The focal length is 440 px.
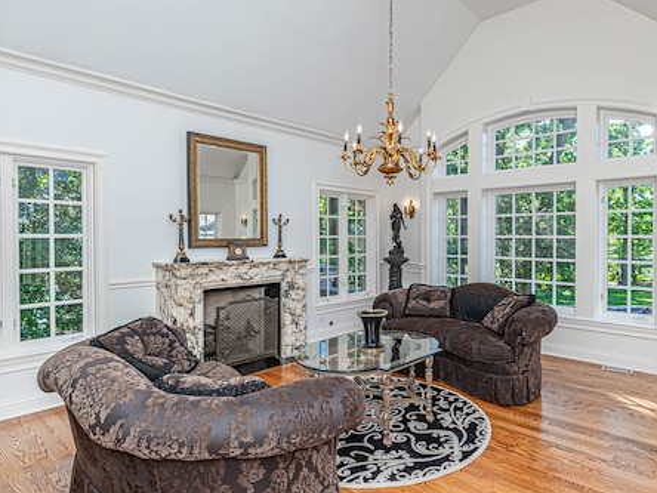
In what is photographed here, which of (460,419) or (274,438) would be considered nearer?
(274,438)

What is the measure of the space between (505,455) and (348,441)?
115cm

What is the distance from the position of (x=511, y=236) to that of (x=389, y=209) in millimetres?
2164

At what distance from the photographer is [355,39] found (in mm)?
5336

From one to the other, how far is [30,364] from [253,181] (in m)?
2.93

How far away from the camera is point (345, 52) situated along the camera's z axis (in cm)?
544

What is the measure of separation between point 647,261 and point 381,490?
4.29m

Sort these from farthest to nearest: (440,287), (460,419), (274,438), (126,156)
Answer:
1. (440,287)
2. (126,156)
3. (460,419)
4. (274,438)

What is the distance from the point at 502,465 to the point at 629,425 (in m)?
1.37

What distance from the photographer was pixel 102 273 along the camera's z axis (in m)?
4.52

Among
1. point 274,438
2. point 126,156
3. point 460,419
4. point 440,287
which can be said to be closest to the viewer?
point 274,438

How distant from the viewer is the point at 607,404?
12.4 ft

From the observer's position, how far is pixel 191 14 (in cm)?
430

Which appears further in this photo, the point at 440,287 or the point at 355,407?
the point at 440,287

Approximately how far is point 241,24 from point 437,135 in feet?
10.8

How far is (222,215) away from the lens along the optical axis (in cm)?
540

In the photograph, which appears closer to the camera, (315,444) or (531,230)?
(315,444)

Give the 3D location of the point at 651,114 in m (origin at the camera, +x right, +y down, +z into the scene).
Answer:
(3.79, -1.54, 4.70)

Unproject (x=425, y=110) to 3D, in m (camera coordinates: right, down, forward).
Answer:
(1.57, -2.17, 6.82)

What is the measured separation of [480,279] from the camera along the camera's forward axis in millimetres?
6148

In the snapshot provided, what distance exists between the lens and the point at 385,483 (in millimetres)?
2756

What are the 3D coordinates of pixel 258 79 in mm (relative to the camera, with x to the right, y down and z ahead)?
(-795, -1958, 5214)

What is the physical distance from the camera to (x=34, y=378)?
4.25 meters
